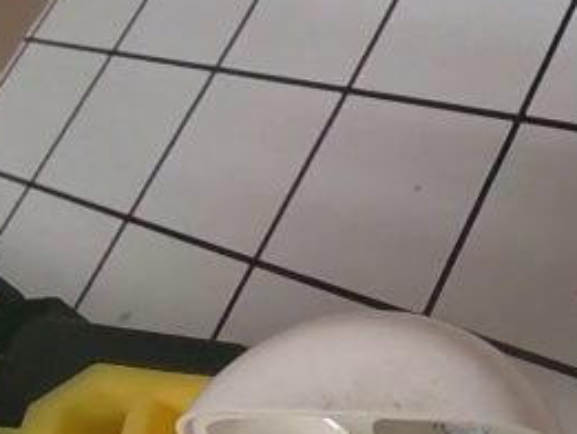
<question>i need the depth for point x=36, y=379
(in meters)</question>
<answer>0.133 meters.</answer>
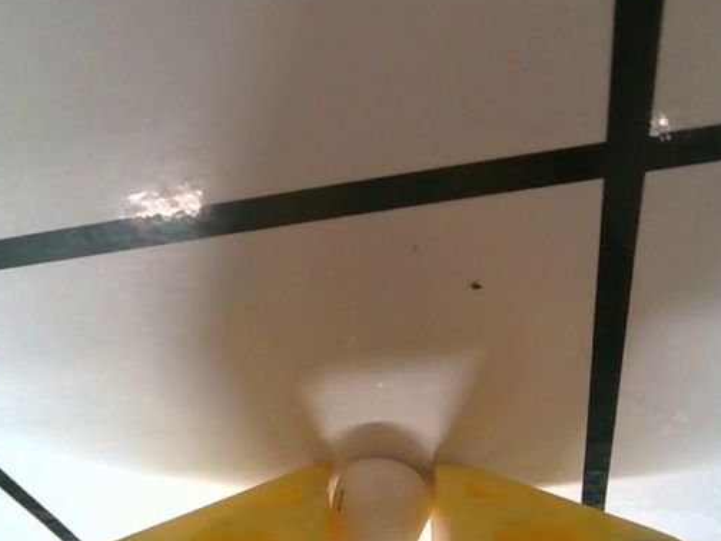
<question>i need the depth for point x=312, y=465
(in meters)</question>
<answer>0.087 meters.</answer>
